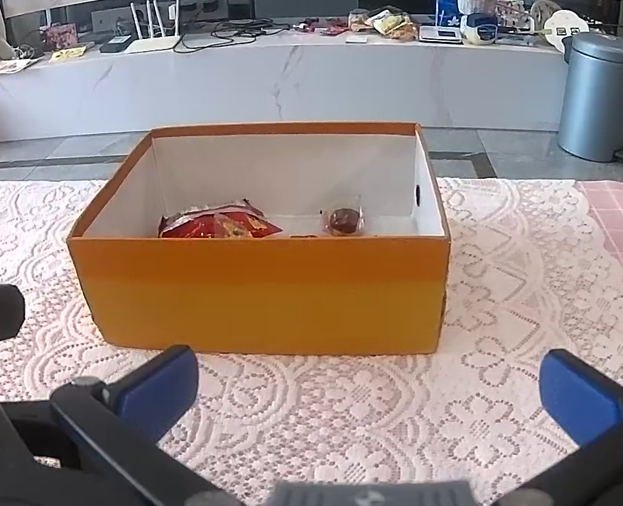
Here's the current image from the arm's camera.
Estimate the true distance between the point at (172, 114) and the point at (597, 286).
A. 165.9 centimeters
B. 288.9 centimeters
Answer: A. 165.9 centimeters
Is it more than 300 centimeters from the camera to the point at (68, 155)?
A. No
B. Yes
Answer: A. No
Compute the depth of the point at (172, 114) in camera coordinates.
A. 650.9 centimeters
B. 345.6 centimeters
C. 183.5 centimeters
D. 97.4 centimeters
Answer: C. 183.5 centimeters
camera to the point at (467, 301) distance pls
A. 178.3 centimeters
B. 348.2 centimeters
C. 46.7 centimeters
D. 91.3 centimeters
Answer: C. 46.7 centimeters
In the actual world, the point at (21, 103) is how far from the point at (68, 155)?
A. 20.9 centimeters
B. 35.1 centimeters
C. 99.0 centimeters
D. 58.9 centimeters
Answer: B. 35.1 centimeters
